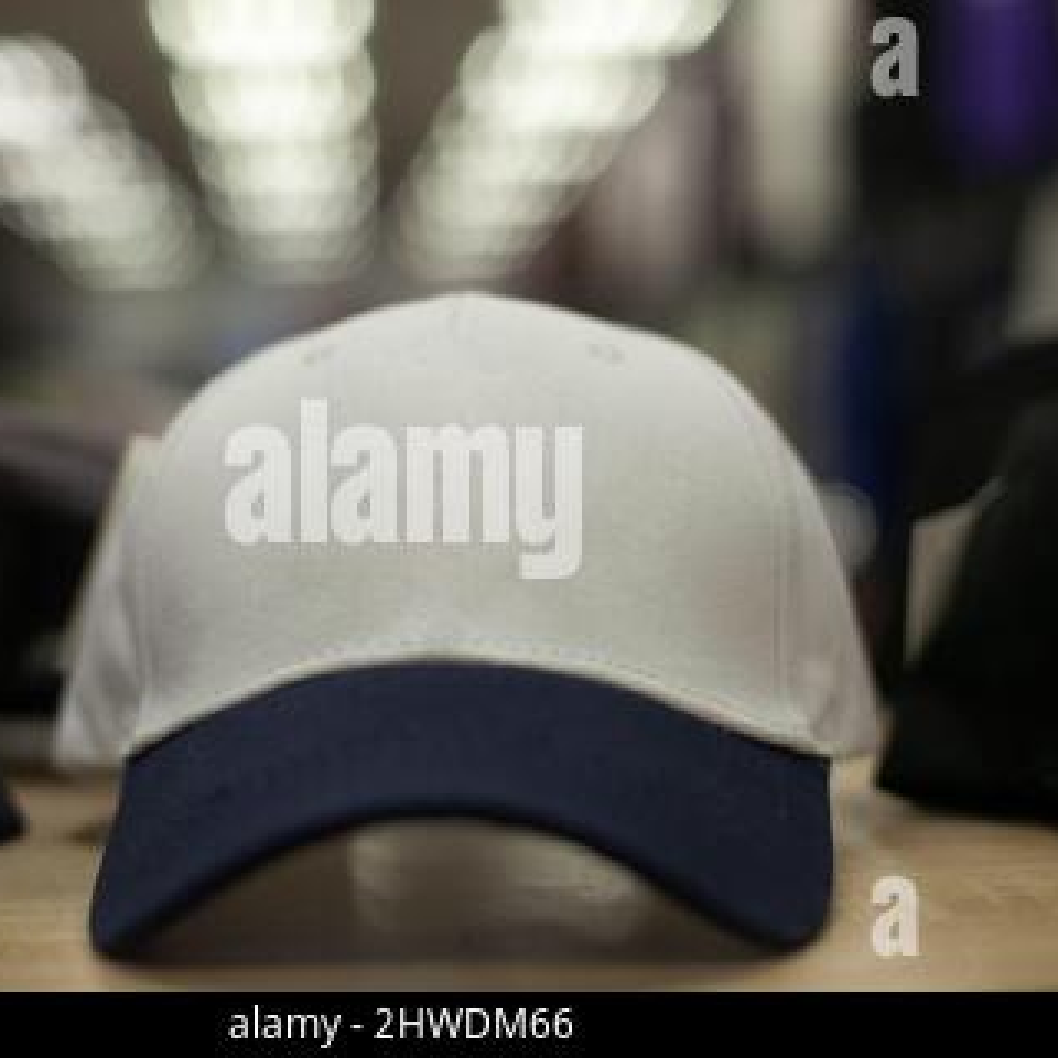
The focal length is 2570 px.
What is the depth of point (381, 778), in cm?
54.5
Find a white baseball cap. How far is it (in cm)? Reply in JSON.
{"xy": [474, 613], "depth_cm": 58.3}
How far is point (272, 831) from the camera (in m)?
0.543
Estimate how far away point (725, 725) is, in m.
0.584
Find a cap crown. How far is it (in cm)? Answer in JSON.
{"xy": [616, 613], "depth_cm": 58.9}
